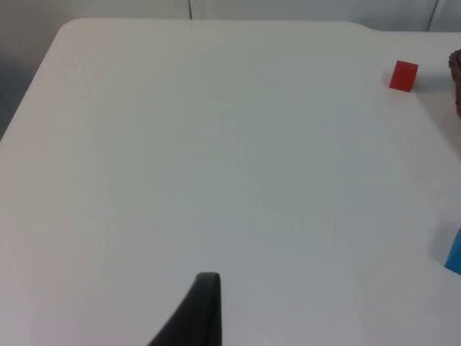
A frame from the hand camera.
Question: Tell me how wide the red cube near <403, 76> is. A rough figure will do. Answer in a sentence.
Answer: To fit around the red cube near <403, 76>, the fingers should spread 0.03 m.

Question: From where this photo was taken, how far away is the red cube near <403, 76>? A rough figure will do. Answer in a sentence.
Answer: The distance between the camera and the red cube near <403, 76> comes out to 0.61 m.

